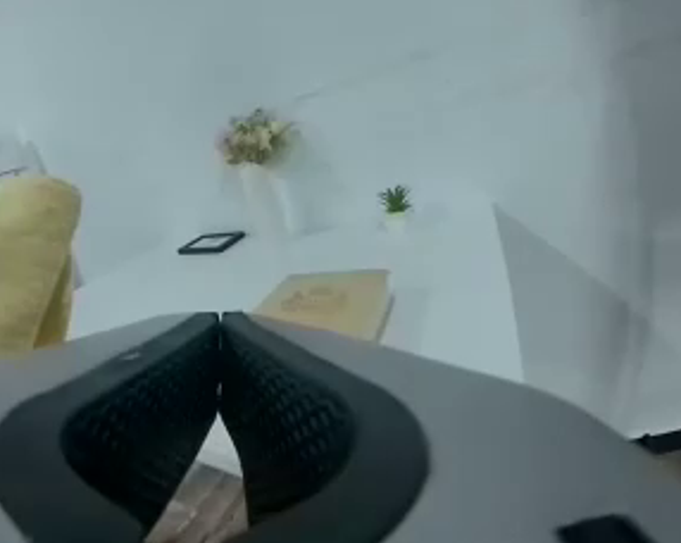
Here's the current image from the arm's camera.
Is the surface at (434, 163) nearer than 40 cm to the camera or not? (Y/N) N.
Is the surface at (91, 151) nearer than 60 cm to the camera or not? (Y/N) N.
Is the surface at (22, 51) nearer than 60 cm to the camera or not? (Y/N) N.
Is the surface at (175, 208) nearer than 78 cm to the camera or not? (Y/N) N.
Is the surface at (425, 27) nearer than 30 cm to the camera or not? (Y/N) N.
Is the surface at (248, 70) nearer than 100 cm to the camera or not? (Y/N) Y.
